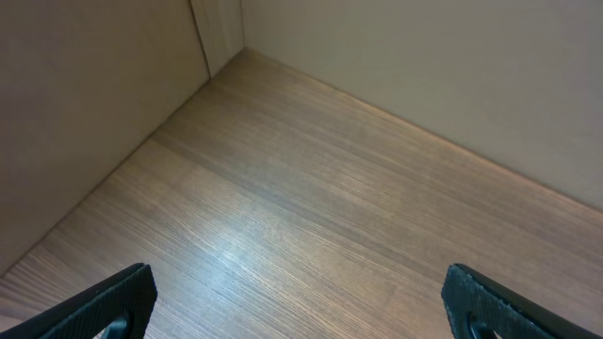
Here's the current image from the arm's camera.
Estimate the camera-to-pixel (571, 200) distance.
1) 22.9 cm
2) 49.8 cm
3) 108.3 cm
2
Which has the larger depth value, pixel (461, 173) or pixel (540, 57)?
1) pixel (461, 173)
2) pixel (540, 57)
1
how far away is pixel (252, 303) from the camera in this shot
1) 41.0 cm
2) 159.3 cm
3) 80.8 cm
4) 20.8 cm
1
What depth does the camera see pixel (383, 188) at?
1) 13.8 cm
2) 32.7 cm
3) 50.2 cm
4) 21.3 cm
3
